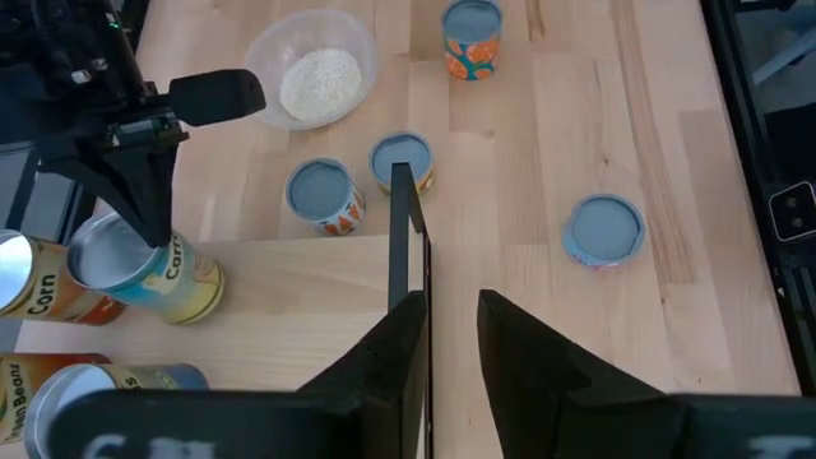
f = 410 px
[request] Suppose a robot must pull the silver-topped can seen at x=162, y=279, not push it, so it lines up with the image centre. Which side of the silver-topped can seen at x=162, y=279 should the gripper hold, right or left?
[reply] right
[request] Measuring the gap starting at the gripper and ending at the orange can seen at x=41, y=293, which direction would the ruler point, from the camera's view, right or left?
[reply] left
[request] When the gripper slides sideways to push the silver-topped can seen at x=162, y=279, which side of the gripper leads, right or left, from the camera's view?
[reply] left
